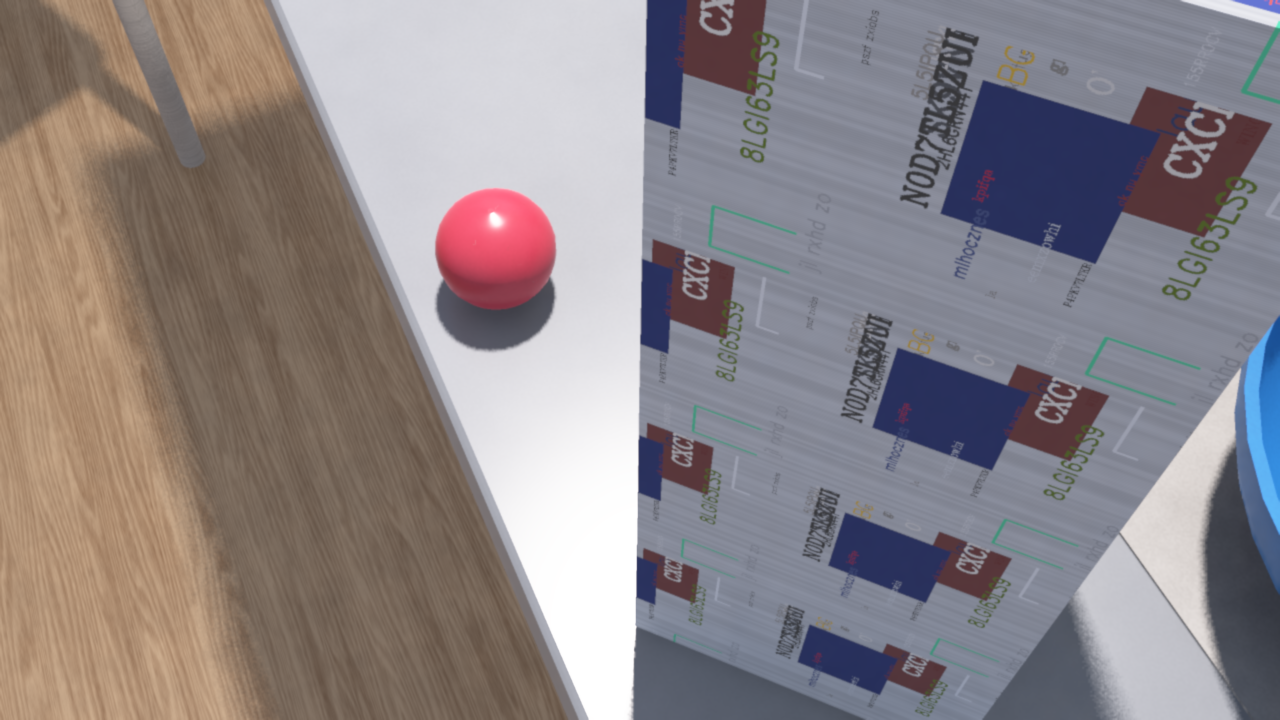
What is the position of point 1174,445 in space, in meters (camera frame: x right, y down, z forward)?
(0.069, 0.011, 0.175)

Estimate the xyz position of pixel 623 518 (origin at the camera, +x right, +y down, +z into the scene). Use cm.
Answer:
(-0.4, 3.8, 32.4)

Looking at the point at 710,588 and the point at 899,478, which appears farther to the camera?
the point at 710,588

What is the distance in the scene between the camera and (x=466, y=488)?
1.302m

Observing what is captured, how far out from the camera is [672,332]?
0.662ft

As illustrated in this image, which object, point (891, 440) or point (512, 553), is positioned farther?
point (512, 553)

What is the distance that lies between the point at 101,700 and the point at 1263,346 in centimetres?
112.3

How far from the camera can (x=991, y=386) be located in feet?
0.592

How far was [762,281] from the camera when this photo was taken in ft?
0.598

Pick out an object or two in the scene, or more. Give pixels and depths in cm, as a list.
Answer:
- ball [495,248]: 33.2 cm

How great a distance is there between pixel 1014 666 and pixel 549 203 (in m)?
0.187

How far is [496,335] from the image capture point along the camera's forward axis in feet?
1.153

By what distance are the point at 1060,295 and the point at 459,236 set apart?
0.652 feet

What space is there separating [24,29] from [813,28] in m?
1.699

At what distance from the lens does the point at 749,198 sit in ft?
0.555

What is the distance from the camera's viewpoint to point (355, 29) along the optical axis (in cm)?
41.0

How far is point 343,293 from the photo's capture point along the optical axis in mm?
1421

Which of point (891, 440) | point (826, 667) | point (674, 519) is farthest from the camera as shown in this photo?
point (826, 667)
